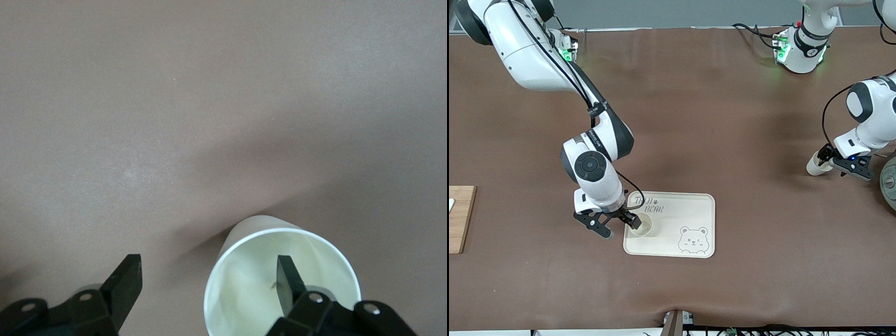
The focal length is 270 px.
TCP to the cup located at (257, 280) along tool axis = 42mm
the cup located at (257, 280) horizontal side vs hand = right
